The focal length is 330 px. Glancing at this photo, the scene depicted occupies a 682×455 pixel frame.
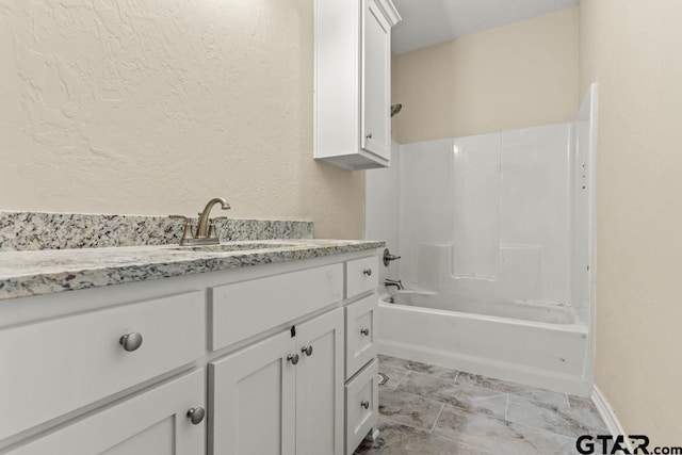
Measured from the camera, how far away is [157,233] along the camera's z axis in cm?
105

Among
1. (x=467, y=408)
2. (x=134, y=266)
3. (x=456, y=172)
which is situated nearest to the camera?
(x=134, y=266)

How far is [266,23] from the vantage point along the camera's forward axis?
1512mm

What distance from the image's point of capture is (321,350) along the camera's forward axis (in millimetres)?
1047

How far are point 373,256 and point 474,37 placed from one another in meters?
2.64

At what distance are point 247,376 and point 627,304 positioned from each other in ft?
5.15

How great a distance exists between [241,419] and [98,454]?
306 millimetres

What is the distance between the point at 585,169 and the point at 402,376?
1.91 m

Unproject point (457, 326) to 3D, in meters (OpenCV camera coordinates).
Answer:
(0.78, 0.66, 2.22)

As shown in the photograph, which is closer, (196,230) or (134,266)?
(134,266)

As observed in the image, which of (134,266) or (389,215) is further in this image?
(389,215)

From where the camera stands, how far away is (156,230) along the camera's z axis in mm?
1046

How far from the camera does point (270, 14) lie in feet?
5.01

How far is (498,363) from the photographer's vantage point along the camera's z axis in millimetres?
2090

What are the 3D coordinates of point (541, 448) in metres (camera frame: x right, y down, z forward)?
(0.87, 0.95, 1.43)

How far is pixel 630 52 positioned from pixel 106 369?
202 centimetres

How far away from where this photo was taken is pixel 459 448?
1.42m

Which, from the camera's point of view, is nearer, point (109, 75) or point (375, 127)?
point (109, 75)

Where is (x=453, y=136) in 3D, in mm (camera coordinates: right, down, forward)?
(1046, -842, 3086)

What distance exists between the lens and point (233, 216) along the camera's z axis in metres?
1.35

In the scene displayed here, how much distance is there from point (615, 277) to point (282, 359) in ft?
5.25

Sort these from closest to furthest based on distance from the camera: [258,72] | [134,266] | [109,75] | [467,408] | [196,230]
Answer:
[134,266]
[109,75]
[196,230]
[258,72]
[467,408]

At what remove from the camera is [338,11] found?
1.72 metres
